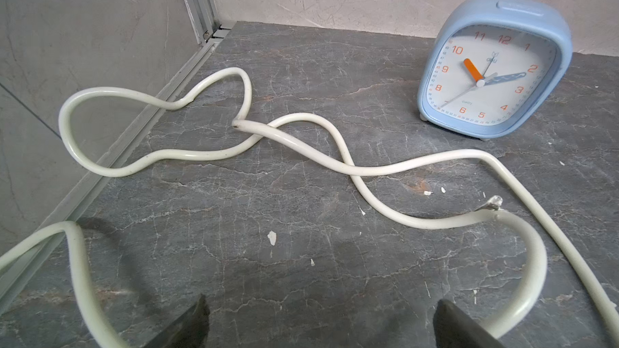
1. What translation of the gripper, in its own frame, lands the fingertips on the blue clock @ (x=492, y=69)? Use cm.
Right by 14 centimeters; up by 8 centimeters; forward by 15 centimeters
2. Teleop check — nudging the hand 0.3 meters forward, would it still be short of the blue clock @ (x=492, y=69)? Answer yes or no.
No
